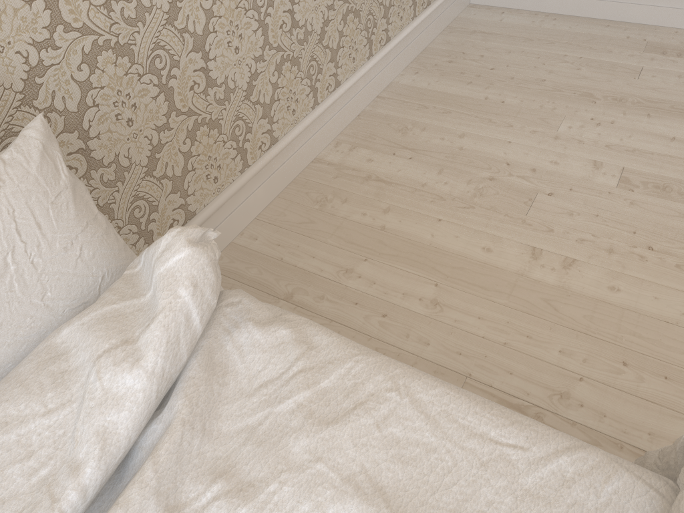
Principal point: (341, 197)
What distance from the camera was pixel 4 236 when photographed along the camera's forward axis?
0.74 meters

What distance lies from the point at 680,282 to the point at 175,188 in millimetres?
1246

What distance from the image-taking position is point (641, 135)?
1892 mm

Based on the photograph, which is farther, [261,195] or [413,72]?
[413,72]

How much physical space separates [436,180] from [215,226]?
68 cm

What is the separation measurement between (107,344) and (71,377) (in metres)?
0.05

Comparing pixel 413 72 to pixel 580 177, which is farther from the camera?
pixel 413 72

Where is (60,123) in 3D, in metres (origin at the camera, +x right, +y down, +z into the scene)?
(-0.54, -0.14, 1.13)

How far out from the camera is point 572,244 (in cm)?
155

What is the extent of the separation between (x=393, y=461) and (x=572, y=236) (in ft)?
3.58

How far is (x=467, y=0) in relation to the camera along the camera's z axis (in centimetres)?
282

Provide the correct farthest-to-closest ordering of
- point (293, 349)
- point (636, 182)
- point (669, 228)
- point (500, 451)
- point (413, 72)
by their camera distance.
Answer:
point (413, 72) → point (636, 182) → point (669, 228) → point (293, 349) → point (500, 451)

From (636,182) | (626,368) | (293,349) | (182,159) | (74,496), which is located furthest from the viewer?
(636,182)

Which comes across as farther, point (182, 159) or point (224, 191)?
point (224, 191)

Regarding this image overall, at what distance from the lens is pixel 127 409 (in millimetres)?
649

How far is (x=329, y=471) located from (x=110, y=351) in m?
0.28

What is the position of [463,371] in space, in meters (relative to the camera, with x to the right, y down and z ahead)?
(0.26, 0.38, 1.29)

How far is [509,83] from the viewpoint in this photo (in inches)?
87.7

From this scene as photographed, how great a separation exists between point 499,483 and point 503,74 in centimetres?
189

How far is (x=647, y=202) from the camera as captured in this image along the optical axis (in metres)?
1.65

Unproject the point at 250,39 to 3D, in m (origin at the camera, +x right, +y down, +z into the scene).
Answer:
(-0.24, -0.41, 1.54)

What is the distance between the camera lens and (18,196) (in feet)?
2.52

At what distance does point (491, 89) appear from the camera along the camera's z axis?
2.21m
